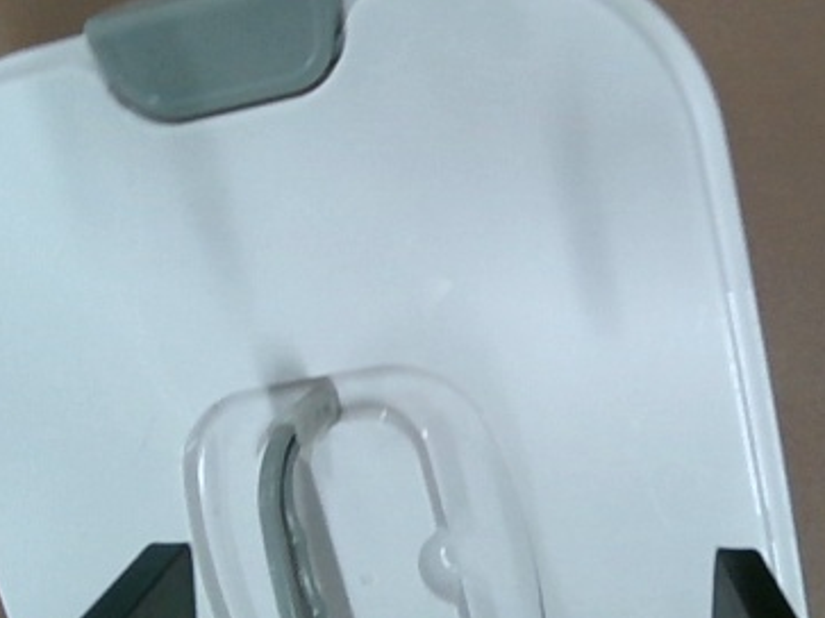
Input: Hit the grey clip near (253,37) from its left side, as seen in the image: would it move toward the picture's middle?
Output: Yes.
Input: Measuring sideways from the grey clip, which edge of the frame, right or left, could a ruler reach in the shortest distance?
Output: Left.
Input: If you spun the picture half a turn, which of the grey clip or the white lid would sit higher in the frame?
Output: The white lid.
